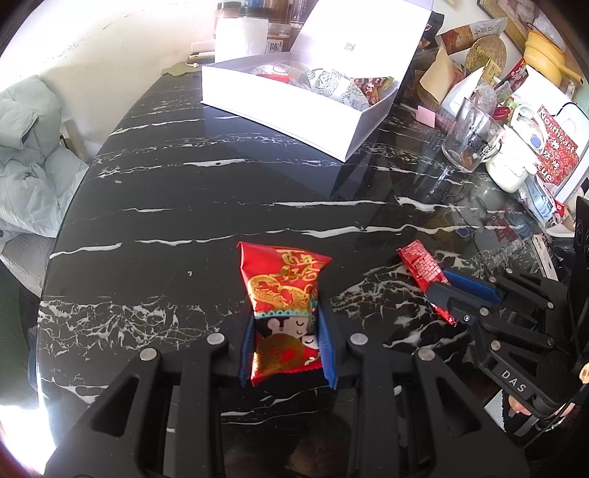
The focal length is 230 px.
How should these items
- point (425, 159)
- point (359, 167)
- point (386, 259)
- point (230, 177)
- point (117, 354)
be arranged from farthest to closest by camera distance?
point (425, 159) > point (359, 167) > point (230, 177) > point (386, 259) > point (117, 354)

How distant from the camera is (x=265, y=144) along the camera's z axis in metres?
0.22

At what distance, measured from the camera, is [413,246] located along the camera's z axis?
0.531ft

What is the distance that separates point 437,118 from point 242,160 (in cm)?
46.4

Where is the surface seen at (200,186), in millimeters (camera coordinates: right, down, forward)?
(-73, -42, 177)

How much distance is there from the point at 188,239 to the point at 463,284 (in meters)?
0.20

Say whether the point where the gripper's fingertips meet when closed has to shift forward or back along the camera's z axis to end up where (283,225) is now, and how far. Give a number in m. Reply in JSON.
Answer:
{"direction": "forward", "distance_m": 0.035}

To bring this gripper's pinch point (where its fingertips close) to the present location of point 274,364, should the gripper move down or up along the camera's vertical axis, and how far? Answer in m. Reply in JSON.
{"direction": "down", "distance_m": 0.026}

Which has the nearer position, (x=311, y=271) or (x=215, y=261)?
(x=311, y=271)

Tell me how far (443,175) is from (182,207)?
0.32 meters

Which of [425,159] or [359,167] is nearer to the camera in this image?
[359,167]

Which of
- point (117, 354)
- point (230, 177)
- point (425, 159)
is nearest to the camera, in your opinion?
point (117, 354)

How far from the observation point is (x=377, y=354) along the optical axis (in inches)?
2.65

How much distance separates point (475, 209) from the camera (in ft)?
0.75

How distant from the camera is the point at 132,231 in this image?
14.3 cm

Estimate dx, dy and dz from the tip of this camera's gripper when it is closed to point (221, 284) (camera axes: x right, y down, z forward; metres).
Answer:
(-0.040, -0.005, 0.003)

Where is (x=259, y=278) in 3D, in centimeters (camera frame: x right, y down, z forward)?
(-1.3, 2.0, 10.2)

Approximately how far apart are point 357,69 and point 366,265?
14.17 inches

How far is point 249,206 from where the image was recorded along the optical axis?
0.17m

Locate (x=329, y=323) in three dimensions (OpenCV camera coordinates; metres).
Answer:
(0.017, 0.037, 0.088)

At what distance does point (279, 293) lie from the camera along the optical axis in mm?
99

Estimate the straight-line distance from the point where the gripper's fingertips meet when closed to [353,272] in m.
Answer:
0.05

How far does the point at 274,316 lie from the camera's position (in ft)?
0.31

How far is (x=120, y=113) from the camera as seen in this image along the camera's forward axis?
19.57 inches

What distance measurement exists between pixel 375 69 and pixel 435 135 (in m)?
0.17

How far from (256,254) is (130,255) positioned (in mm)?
100

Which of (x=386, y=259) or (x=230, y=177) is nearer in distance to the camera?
(x=386, y=259)
